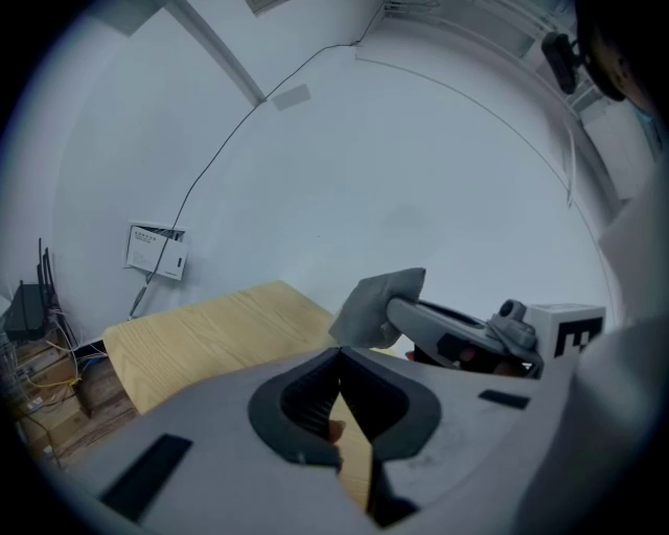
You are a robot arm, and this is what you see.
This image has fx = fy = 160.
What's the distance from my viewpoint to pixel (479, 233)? 20.2 in
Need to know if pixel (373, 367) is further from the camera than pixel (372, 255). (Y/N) N
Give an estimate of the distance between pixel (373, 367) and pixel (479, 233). 29.3 in
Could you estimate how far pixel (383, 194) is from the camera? 22.6 in
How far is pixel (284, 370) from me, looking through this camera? 2.9 in
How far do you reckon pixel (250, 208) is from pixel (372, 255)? 23.7 in
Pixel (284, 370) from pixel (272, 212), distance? 27.6 in
